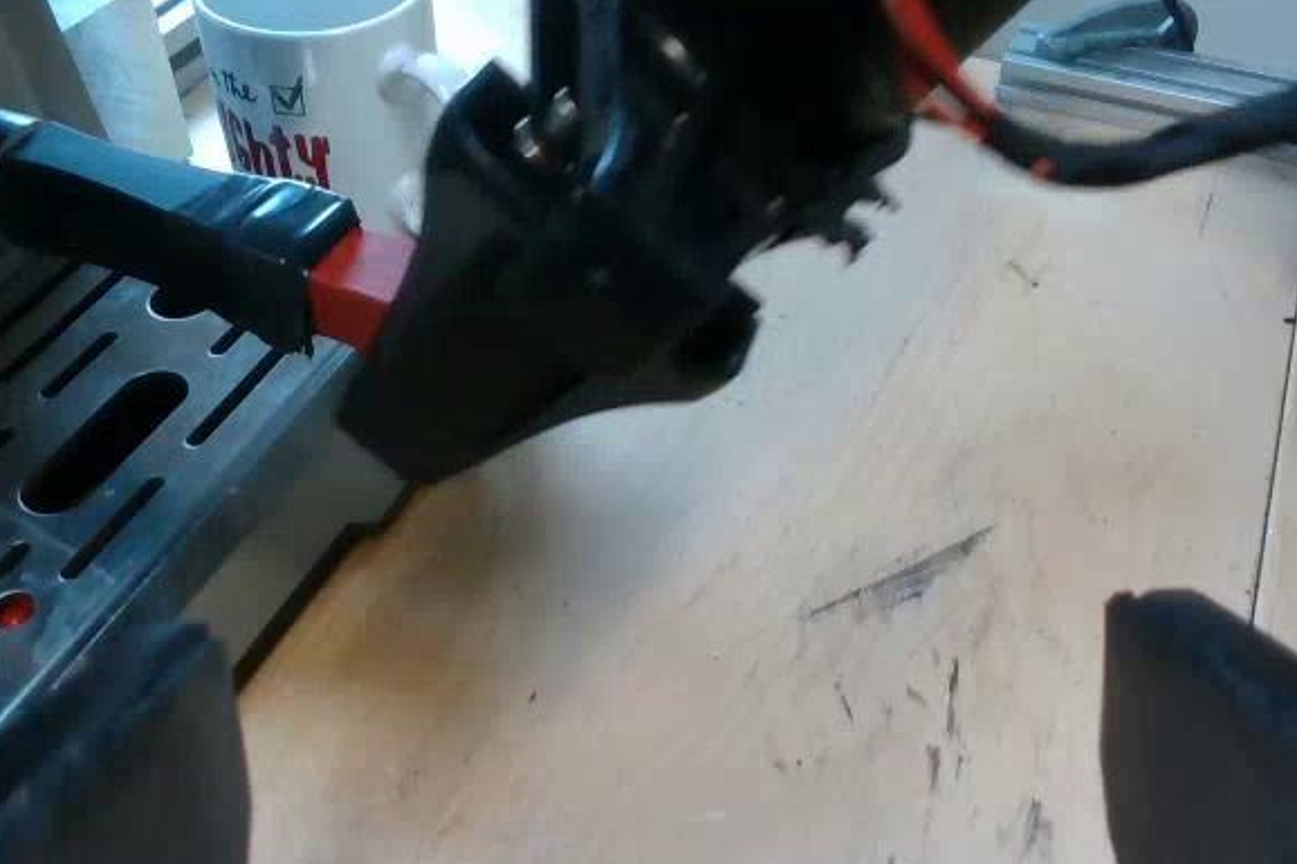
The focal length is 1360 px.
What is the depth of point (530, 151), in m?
0.20
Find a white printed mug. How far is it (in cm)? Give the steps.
Pixel: (315, 48)
Endpoints: (219, 110), (437, 56)
Apparent span = √((437 − 219)² + (110 − 56)²) = 225 px
Physical span ≈ 7.9 cm
Depth = focal length × physical span ÷ apparent span = 1360 × 7.9 ÷ 225 = 47.8 cm
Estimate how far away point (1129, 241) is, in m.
0.53
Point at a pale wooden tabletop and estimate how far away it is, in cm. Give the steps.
Pixel: (865, 553)
Endpoints: (402, 522), (1257, 522)
Apparent span = 1257 − 402 = 855 px
Physical span ≈ 26.2 cm
Depth = focal length × physical span ÷ apparent span = 1360 × 26.2 ÷ 855 = 41.7 cm
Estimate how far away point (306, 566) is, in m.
0.37
